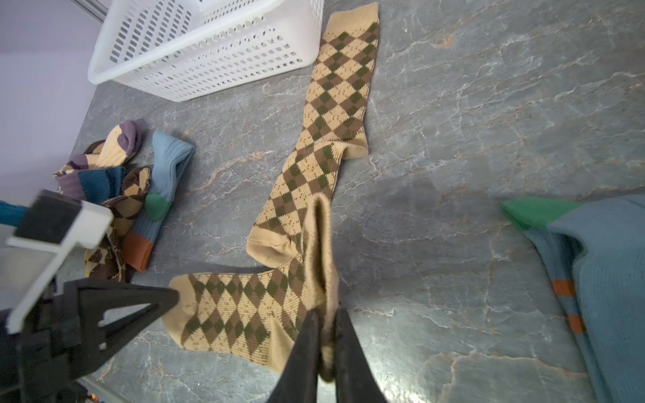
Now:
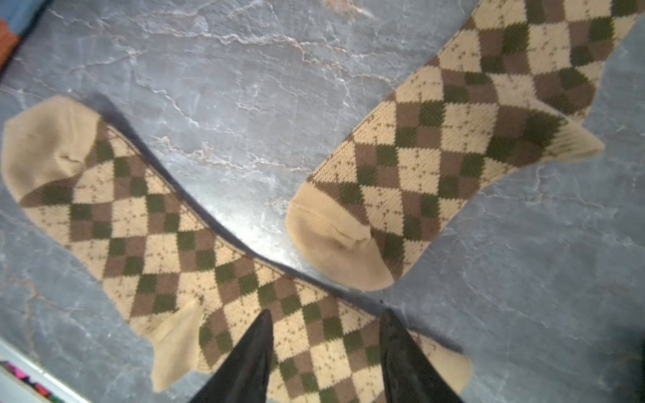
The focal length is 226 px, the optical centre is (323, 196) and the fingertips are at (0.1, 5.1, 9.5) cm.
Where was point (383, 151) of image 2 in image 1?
[285, 196]
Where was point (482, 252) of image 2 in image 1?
[367, 217]
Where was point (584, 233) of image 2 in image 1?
[414, 173]
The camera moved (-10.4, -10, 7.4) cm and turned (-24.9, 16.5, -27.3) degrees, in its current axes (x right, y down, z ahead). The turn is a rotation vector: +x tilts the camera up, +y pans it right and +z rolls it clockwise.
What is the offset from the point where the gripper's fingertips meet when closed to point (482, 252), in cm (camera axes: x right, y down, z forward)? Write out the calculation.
In image 1: (367, 217)
Lens distortion: small
Corrected for the turn = (367, 217) rotated by (24.9, -16.5, 27.3) degrees = (312, 122)
Disparity in x = 312 - 482 = -170 px
Pixels from centre = 312 - 323 = -11 px
Depth = (focal length * move right - pixels from centre * move ahead) / disparity = (226 * (-10.4) - (-11) * 7.4) / (-170) = (-2350.4 - (-81.4)) / (-170) = -2269 / (-170) = 13.3 cm
Right of the camera ~ 9.3 cm
Down from the camera ~ 3.1 cm
Offset = (right, down, depth) - fingertips = (9.3, 3.1, 13.3) - (0.1, 5.1, 9.5) = (9.2, -2.0, 3.8) cm
If I closed now, would that point be between the fingertips? no
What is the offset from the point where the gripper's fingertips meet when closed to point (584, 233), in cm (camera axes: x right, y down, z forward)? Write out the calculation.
In image 1: (414, 173)
Lens distortion: small
Corrected for the turn = (414, 173) rotated by (24.9, -16.5, 27.3) degrees = (375, 105)
Disparity in x = 375 - 584 = -209 px
Pixels from centre = 375 - 323 = 52 px
Depth = (focal length * move right - pixels from centre * move ahead) / disparity = (226 * (-10.4) - 52 * 7.4) / (-209) = (-2350.4 - 384.8) / (-209) = -2735.2 / (-209) = 13.1 cm
Right of the camera = (x - centre x) * depth / focal length = (584 - 323) * 13.1 / 226 = 15.1 cm
Down from the camera = (y - centre y) * depth / focal length = (233 - 196) * 13.1 / 226 = 2.1 cm
Offset = (right, down, depth) - fingertips = (15.1, 2.1, 13.1) - (0.1, 5.1, 9.5) = (15.0, -3.0, 3.6) cm
If I closed now, would that point be between the fingertips? no
